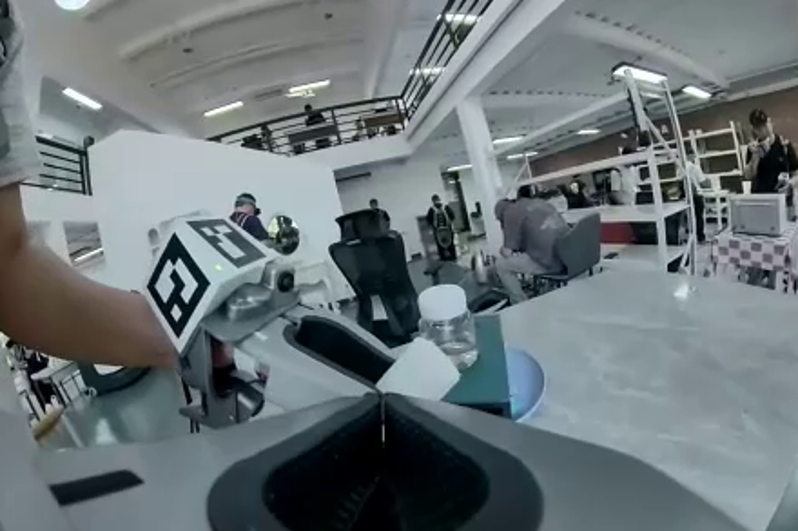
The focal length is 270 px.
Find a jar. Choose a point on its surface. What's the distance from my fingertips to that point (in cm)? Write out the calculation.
Where the fingertips would meet: pixel (363, 386), depth ~ 10.7 cm
Jar: pixel (447, 321), depth ~ 35.2 cm
Forward = object depth - fingertip depth = 35.2 - 10.7 = 24.5 cm
Right of the fingertips ~ 9.4 cm
Down from the fingertips ~ 3.1 cm
Distance = sqrt(forward**2 + right**2 + down**2) = sqrt(24.5**2 + 9.4**2 + 3.1**2) = 26.4 cm
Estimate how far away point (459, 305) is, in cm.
35.3
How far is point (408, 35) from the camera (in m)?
4.205
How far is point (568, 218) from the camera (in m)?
2.130
